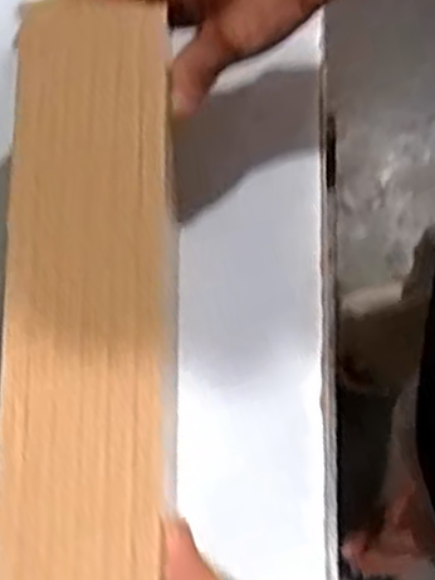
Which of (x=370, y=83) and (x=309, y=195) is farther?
(x=370, y=83)

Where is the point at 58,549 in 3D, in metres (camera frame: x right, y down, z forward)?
(-0.069, 0.112, 0.407)

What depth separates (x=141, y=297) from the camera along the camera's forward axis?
0.44m

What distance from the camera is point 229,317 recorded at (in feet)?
1.89

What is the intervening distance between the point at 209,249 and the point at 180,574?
0.22 meters

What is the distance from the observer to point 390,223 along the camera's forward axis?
1.53m

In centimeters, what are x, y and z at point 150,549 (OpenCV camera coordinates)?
(-3.0, 11.4, 41.5)

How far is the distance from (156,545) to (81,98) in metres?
0.21

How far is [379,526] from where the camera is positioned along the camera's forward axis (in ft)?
4.45

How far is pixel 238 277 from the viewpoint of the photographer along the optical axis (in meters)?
0.58

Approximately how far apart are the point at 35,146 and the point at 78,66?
0.04 meters

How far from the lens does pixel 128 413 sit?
0.42 meters

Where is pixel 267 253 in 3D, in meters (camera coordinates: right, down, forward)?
(0.031, -0.023, 0.580)

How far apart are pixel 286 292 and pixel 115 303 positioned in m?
0.17

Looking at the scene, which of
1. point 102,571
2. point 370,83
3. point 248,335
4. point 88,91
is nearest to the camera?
point 102,571

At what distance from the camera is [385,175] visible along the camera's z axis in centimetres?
153.3

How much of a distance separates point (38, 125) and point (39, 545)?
192mm

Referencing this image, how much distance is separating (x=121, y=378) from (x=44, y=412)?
0.04 meters

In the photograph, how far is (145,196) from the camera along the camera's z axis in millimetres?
451

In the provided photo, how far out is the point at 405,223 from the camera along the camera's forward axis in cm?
152.3

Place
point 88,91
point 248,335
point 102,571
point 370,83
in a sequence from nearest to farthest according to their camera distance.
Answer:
point 102,571 < point 88,91 < point 248,335 < point 370,83

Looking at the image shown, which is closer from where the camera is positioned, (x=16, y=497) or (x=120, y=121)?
(x=16, y=497)
